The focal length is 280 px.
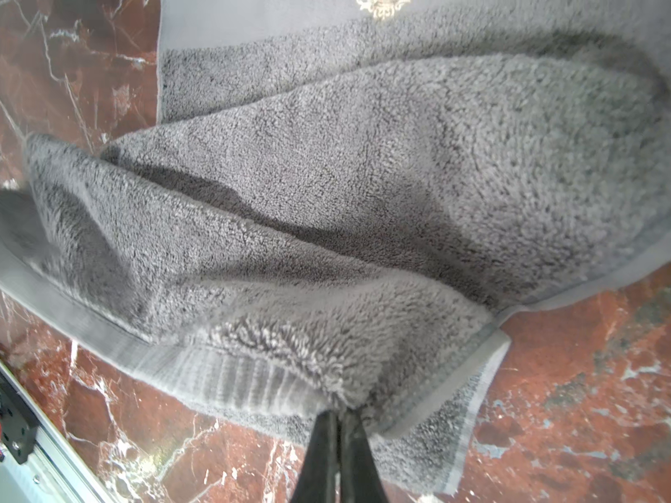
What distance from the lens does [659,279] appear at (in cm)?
13.8

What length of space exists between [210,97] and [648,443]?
0.340m

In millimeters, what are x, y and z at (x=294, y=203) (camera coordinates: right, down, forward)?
(-25, -27, 175)

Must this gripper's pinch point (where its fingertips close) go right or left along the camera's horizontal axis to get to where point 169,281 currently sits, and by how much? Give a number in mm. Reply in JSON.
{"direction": "left", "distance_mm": 102}

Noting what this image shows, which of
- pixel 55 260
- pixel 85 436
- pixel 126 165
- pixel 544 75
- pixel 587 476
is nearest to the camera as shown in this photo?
pixel 544 75

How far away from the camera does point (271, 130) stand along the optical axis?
0.172 meters

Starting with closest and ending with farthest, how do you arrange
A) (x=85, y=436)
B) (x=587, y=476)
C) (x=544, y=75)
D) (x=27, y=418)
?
(x=544, y=75), (x=587, y=476), (x=85, y=436), (x=27, y=418)

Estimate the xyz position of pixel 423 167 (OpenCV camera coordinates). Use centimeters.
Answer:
(4.2, -3.8, 13.6)

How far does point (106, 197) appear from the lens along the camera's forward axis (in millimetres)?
187

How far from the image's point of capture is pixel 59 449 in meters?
0.356

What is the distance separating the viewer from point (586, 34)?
0.418 ft

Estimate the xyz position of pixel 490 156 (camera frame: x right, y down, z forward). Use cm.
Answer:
(6.3, -3.6, 11.5)

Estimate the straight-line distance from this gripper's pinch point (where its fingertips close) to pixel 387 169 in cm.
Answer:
10.8

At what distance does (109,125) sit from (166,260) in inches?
7.86

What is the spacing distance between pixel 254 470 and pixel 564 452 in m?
0.223

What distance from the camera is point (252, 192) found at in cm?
18.5

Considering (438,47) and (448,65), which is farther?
(438,47)

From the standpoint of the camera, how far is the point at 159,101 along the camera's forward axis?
0.252 meters

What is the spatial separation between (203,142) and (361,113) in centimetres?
11.1

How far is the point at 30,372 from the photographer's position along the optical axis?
371 millimetres

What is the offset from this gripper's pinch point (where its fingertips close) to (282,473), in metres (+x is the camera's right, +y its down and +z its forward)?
(-0.041, 0.116, 0.134)

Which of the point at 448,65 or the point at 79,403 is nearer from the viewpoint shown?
the point at 448,65

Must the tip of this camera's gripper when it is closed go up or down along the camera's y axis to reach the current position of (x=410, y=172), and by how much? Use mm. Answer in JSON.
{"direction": "up", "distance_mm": 88}

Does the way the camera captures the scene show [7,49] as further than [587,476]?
Yes

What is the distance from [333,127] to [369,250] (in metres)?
0.067

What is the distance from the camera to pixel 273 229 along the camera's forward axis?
0.547 ft

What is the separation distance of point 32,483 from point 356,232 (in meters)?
0.561
